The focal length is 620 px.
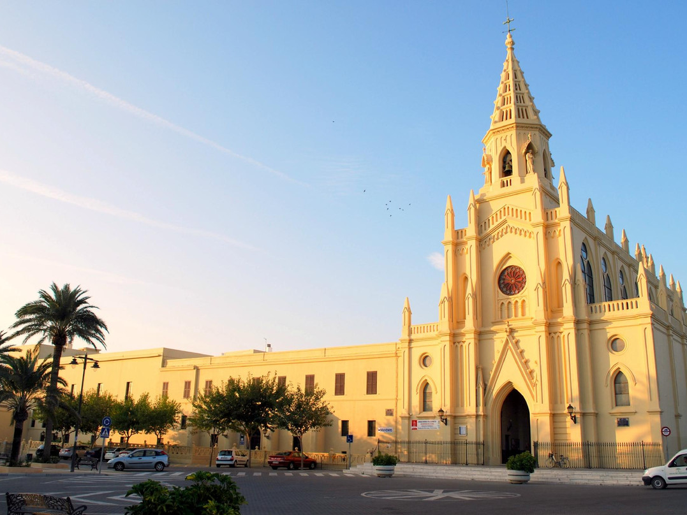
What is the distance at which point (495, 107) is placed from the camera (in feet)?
146

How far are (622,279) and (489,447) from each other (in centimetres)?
1658

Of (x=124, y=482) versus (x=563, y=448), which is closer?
(x=124, y=482)

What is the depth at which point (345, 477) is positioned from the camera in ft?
100

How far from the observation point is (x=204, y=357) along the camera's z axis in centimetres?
5601

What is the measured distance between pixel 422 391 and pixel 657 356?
44.3ft

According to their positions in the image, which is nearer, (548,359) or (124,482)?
(124,482)

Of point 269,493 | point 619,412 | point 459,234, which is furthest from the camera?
point 459,234

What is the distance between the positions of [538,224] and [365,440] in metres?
18.4

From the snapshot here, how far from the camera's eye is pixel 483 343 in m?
37.2

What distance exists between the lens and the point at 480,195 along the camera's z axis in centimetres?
4118

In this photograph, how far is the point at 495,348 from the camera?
36557 millimetres

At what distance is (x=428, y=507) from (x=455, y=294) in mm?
23803

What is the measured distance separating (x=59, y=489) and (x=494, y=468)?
20.0 meters

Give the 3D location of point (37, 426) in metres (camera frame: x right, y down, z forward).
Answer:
(-31.77, 17.55, 64.89)

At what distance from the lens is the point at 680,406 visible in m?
34.4

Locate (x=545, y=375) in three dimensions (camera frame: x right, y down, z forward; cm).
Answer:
(1092, 636, 3368)

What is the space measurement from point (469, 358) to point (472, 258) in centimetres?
633

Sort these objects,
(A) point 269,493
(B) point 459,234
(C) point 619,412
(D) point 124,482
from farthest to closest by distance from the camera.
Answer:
(B) point 459,234
(C) point 619,412
(D) point 124,482
(A) point 269,493

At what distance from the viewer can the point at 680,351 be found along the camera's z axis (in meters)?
37.0

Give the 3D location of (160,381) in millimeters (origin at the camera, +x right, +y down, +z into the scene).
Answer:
(-16284, 11039, 55509)

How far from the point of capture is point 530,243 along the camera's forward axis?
37.4 m

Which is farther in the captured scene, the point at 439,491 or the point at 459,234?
the point at 459,234
